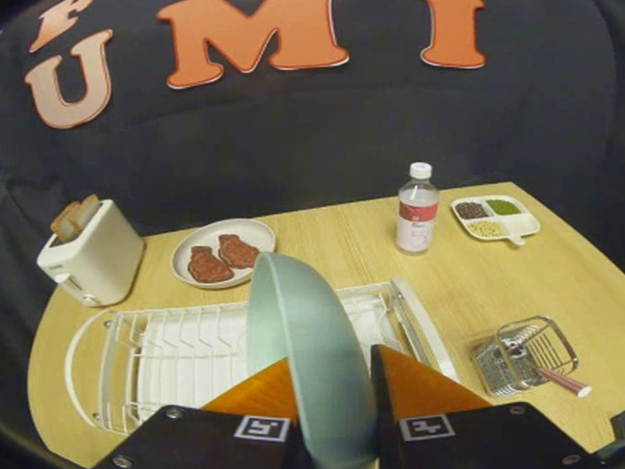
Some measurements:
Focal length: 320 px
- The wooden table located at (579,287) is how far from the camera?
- 38.3 cm
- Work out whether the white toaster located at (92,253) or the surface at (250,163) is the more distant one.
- the surface at (250,163)
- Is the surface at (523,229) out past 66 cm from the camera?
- no
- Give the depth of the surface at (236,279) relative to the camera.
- 49.5 cm
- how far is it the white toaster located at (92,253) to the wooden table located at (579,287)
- 82.0 cm
